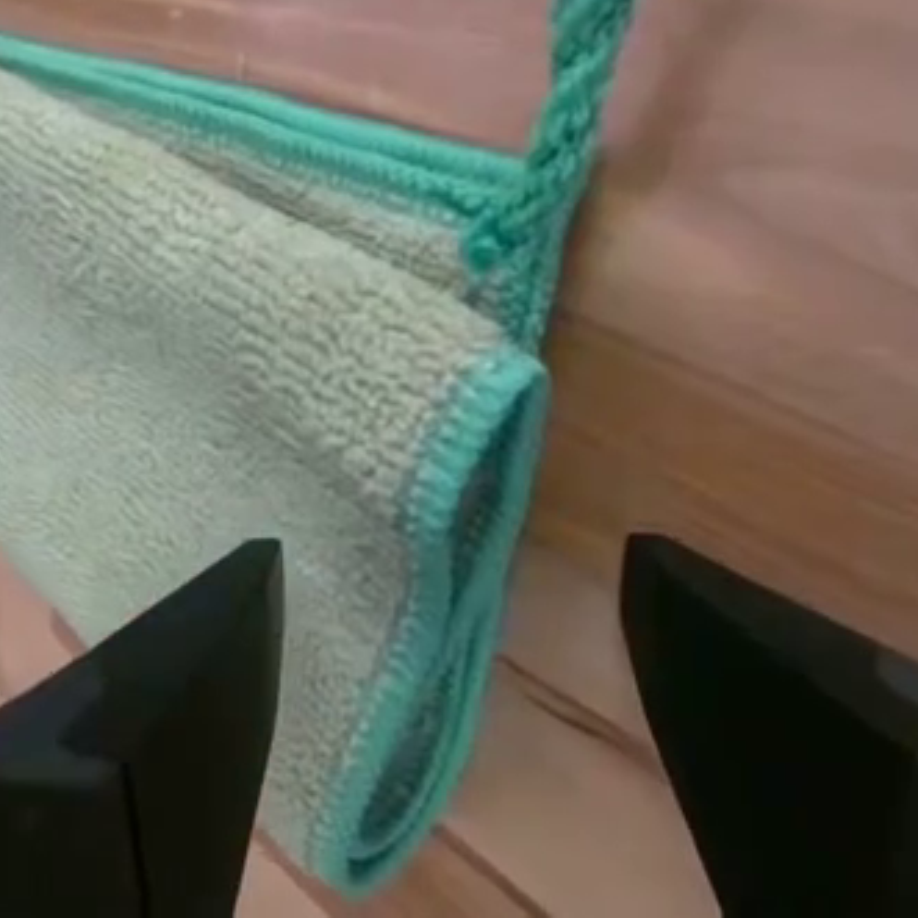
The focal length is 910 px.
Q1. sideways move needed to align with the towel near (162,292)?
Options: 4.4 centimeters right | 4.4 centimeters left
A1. 4.4 centimeters left

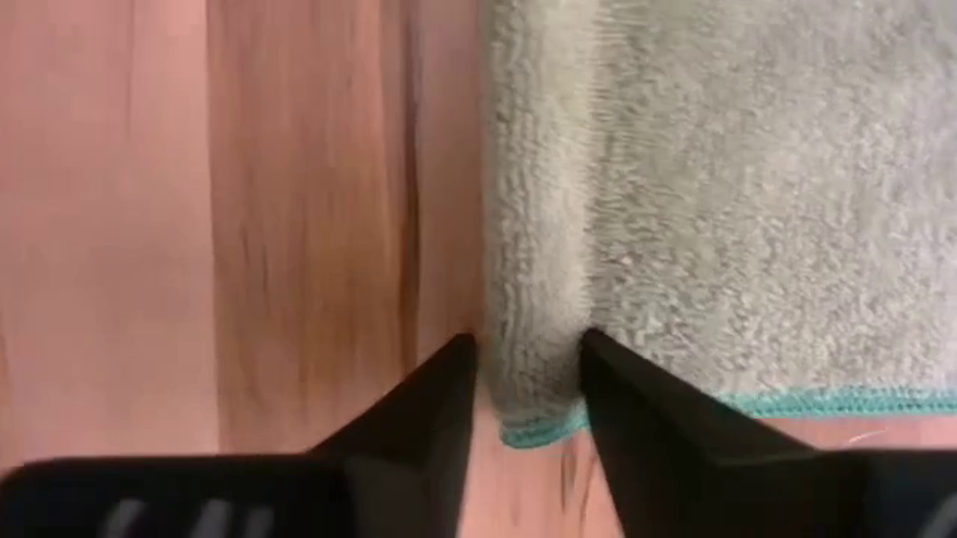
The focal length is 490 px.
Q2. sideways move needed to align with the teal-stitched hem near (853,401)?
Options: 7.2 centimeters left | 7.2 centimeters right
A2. 7.2 centimeters right

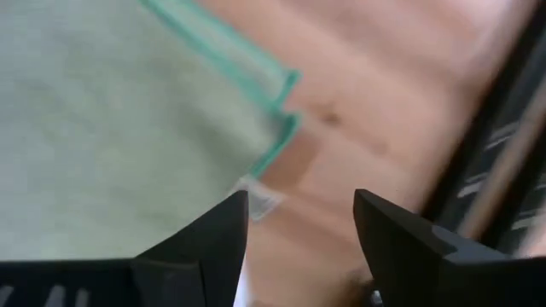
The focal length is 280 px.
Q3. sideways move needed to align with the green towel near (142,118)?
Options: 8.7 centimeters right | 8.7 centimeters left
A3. 8.7 centimeters left

